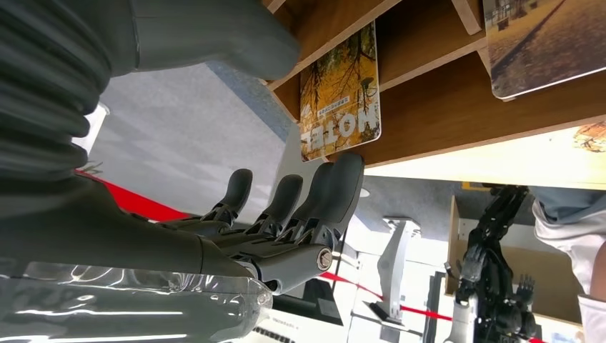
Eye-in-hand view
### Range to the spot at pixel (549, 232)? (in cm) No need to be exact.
Roughly 74 cm.

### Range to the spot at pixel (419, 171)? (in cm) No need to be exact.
Roughly 45 cm.

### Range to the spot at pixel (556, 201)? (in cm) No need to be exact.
Roughly 70 cm.

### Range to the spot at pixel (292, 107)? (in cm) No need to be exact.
Roughly 16 cm.

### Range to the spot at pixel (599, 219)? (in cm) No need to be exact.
Roughly 64 cm.

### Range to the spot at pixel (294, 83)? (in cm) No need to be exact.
Roughly 17 cm.

